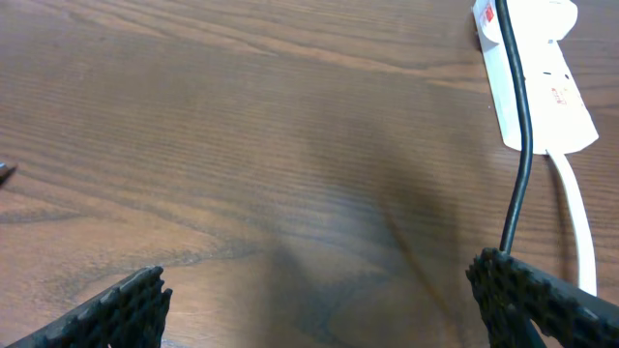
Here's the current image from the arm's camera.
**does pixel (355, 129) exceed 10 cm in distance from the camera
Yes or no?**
Yes

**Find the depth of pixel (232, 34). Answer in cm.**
Somewhere near 29.8 cm.

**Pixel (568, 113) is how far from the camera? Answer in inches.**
9.3 in from the camera.

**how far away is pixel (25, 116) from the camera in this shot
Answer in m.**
The camera is 0.230 m from pixel (25, 116).

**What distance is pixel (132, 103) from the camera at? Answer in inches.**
Pixel (132, 103) sits about 9.6 in away.

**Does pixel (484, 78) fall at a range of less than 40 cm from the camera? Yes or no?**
Yes

